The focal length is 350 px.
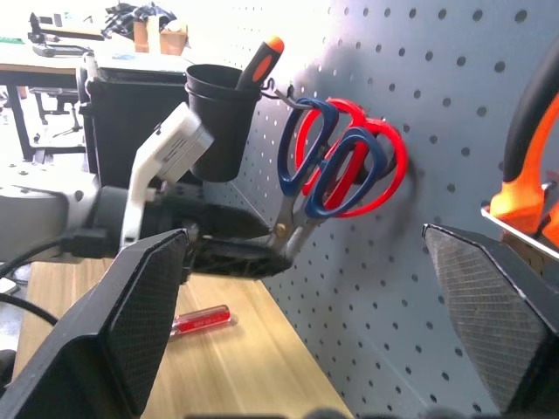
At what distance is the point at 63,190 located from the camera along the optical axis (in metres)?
0.203

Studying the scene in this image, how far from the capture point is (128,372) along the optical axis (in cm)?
6.7

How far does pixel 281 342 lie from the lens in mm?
404

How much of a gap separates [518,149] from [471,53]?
8.1 cm

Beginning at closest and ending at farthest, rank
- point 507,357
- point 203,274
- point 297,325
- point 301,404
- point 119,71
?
point 507,357 → point 203,274 → point 301,404 → point 297,325 → point 119,71

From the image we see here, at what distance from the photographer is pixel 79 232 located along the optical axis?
0.681 feet

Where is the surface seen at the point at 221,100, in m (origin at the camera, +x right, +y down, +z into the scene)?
(-0.049, -0.099, 0.311)

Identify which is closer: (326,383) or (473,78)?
(473,78)

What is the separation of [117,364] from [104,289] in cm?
1.6

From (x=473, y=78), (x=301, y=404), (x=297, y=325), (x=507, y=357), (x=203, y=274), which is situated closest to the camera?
(x=507, y=357)

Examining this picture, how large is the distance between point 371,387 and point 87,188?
282 millimetres

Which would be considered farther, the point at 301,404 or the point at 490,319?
the point at 301,404

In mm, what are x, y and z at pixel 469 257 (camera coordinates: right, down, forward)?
(47, 11, 81)

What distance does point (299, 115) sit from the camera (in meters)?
0.268

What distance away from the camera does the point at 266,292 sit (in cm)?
47.7

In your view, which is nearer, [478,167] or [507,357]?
[507,357]

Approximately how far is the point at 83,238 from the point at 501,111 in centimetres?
24.9

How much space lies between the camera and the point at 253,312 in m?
0.440

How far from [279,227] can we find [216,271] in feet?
0.199

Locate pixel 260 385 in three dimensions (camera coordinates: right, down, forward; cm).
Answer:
(-1.5, 18.1, 35.0)

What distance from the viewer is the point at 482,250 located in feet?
0.253

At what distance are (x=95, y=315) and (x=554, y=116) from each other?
168mm

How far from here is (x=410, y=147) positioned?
23.6 cm
